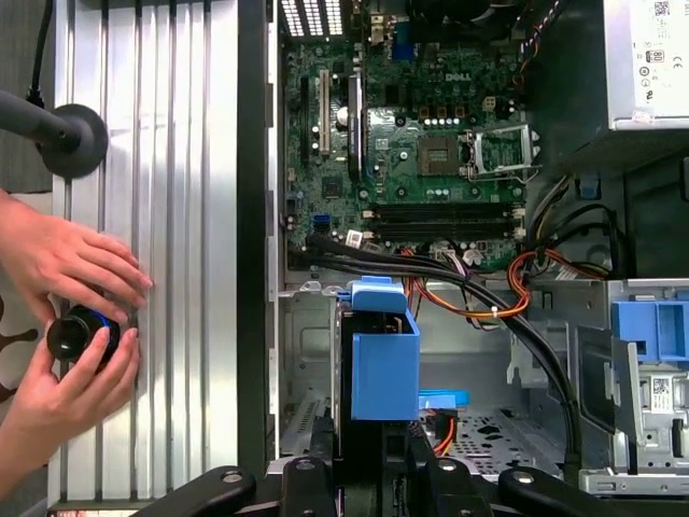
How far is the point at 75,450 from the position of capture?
46.3 centimetres

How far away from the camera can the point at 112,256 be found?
1.462ft

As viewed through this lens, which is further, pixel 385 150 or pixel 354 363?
pixel 385 150

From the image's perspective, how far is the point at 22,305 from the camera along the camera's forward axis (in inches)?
20.99

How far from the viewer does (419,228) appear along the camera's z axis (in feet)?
1.417

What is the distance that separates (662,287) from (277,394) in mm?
269

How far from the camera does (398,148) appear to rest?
44.2 centimetres

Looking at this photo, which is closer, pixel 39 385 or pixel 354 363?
pixel 354 363

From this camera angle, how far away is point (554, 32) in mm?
373

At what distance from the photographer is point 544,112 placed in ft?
1.308

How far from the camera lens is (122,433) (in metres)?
0.463

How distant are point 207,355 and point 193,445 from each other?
0.322 ft

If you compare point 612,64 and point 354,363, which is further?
point 612,64

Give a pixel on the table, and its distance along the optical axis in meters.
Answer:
(172, 215), 0.473 meters

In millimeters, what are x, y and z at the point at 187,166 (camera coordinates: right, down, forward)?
(-174, -108, 472)

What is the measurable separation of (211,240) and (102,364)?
0.168m

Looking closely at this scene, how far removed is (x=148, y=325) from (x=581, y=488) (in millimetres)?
425

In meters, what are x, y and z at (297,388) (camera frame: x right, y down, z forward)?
(-0.049, 0.131, 0.448)
